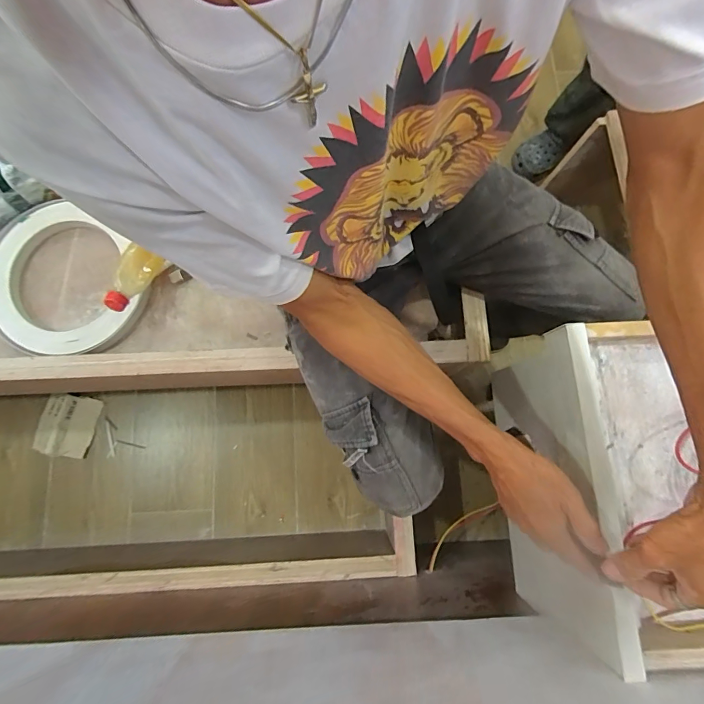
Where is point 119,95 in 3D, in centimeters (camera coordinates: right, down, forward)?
(-11.0, -12.1, 18.1)

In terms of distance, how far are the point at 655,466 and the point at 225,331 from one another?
61.6 centimetres

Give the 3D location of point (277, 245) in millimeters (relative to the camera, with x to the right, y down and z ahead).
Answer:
(-56, -80, 289)

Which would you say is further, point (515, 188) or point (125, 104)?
point (515, 188)

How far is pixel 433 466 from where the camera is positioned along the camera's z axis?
0.48 m

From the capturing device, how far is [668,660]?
1.285ft

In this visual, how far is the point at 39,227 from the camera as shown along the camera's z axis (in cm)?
67.5

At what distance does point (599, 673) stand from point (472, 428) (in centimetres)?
27.8

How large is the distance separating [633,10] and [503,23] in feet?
0.21

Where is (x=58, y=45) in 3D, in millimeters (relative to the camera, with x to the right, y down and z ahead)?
(-125, -130, 163)

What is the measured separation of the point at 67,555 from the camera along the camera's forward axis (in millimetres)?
833

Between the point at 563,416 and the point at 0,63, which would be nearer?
the point at 0,63

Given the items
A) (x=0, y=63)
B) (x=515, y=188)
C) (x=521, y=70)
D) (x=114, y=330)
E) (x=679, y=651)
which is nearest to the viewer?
(x=0, y=63)

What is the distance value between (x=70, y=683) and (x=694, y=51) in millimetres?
734

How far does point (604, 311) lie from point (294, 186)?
47.5 centimetres

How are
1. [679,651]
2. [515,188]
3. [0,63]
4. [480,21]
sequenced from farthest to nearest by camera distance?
[515,188], [679,651], [480,21], [0,63]

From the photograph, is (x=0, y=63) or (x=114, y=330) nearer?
(x=0, y=63)

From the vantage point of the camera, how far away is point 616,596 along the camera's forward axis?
0.40 m

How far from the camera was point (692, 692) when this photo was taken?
1.190 ft

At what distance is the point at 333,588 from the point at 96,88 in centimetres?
71.1

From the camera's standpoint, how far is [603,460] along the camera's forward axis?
16.48 inches

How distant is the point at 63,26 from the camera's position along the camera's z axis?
162 mm

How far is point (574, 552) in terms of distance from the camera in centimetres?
38.7
